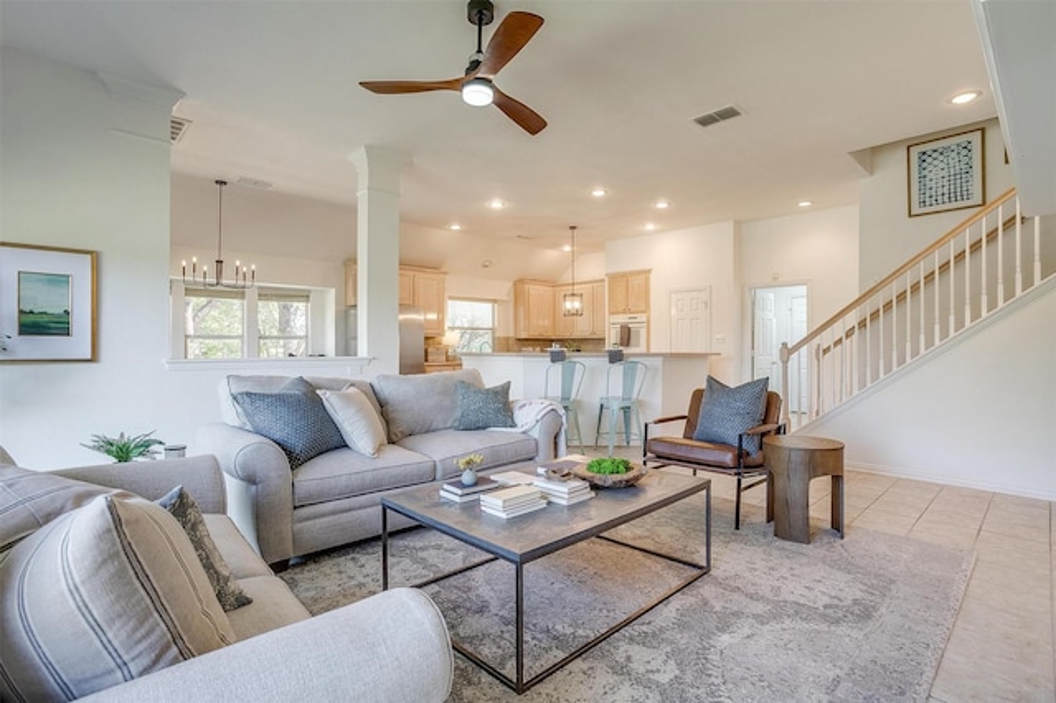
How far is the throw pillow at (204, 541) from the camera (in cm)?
129.2
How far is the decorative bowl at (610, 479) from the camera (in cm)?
234.6
